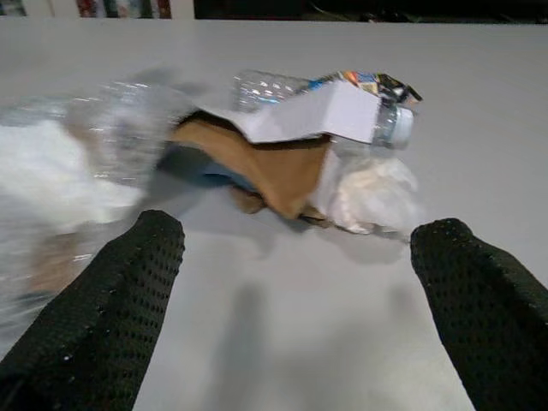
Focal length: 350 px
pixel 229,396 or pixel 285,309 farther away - Pixel 285,309
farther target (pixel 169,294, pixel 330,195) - Pixel 330,195
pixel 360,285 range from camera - 188 mm
